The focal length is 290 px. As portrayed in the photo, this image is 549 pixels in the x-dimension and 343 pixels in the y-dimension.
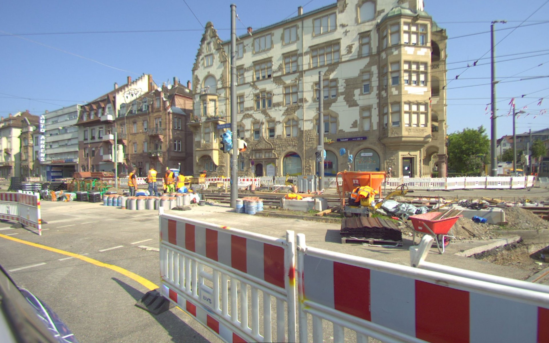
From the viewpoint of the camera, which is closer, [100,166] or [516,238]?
[516,238]

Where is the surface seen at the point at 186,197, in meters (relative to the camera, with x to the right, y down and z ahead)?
(-3.74, 1.19, 12.76)

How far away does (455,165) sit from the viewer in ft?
181

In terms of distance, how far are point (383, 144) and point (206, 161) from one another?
2373 cm

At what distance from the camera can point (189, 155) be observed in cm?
4815

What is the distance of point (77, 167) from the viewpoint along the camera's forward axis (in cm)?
6416

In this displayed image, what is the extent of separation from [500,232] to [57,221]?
13538 millimetres

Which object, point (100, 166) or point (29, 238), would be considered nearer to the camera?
point (29, 238)

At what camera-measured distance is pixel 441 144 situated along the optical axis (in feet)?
96.6

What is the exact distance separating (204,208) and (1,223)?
7.04 metres

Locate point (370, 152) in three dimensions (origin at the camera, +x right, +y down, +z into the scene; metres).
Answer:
(10.05, -1.72, 28.55)

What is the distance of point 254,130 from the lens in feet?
117

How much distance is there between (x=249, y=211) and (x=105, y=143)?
2080 inches

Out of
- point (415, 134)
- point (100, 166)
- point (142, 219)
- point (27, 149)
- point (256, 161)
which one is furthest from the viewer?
point (27, 149)

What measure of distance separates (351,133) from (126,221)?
23.8 metres

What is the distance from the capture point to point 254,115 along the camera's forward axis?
35523 millimetres

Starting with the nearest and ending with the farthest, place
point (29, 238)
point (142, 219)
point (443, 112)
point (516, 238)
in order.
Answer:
1. point (516, 238)
2. point (29, 238)
3. point (142, 219)
4. point (443, 112)

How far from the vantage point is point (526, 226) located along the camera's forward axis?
22.9 ft

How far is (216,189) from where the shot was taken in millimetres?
24910

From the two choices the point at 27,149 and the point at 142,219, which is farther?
the point at 27,149

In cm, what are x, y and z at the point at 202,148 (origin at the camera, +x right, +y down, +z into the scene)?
(-912, -290, 3858)

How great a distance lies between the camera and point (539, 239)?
22.0 ft

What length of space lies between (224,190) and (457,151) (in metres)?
48.4
